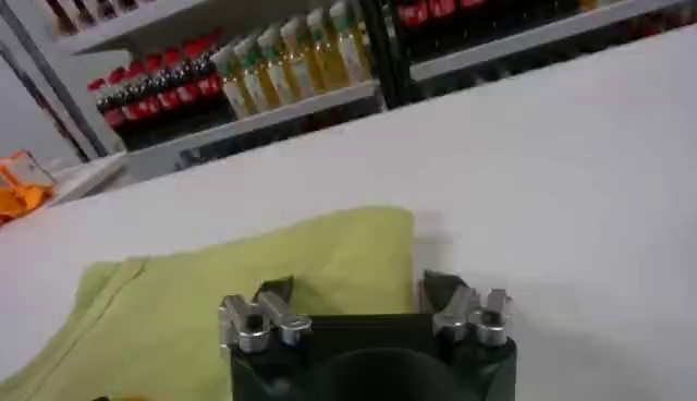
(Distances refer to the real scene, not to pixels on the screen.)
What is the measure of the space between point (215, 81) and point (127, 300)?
2.903ft

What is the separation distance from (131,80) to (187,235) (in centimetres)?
94.1

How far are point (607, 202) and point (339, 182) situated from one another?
0.236 meters

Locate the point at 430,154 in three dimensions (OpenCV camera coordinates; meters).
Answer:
(0.080, -0.055, 0.373)

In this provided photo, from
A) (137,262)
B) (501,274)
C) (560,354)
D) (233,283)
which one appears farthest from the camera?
(137,262)

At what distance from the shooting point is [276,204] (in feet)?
1.272

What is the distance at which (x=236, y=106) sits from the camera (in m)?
1.072

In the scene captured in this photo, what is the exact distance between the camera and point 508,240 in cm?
23.8

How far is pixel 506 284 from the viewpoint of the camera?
208 mm

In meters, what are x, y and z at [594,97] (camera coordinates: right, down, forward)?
(0.248, -0.113, 0.367)

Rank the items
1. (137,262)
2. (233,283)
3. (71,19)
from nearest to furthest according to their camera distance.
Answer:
(233,283) < (137,262) < (71,19)

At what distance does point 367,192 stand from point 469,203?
10.1 cm

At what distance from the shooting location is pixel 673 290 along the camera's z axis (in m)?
0.175

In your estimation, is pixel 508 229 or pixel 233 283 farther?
pixel 233 283

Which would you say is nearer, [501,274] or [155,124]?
[501,274]

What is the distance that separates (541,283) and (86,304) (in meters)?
0.377

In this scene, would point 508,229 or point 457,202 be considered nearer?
point 508,229

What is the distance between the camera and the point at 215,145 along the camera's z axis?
1340 millimetres

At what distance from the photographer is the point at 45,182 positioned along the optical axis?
83.4 cm

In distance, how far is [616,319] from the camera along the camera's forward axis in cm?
17.1

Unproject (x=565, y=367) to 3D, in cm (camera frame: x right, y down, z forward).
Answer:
(9.6, 7.2, 16.1)

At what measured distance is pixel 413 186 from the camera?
331mm

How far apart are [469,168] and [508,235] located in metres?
0.102
